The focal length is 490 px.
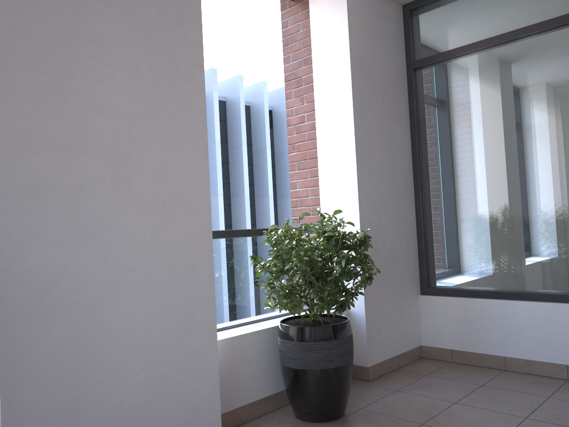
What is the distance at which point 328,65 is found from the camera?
144 inches

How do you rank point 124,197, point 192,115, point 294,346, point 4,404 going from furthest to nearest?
point 294,346 > point 192,115 > point 124,197 > point 4,404

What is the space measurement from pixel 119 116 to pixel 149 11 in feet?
1.82

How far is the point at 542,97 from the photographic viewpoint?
339cm

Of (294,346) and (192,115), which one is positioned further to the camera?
(294,346)

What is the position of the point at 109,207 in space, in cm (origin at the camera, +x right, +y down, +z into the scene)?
(-76, -3, 214)

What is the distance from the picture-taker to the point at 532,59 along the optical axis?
343 cm

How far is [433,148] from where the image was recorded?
13.0 ft

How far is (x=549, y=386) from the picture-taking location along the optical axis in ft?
10.3

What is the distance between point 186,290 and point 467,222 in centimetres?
234

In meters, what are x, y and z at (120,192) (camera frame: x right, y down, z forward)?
(-0.73, -0.09, 2.19)

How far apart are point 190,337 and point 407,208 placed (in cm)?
221

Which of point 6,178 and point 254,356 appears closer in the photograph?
point 6,178

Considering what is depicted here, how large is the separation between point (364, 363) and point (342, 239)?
1.17 meters

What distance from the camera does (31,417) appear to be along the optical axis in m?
1.87

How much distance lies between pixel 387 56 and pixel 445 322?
6.96 ft

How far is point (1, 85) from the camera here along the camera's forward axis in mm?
1863

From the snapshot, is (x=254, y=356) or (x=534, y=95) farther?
(x=534, y=95)

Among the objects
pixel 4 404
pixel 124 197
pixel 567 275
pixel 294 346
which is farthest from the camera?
pixel 567 275

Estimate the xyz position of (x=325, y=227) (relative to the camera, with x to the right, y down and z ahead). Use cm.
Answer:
(24, 8, 286)

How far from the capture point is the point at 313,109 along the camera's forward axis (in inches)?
148

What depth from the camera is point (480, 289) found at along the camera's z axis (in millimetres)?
3692

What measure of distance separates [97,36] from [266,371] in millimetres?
2019
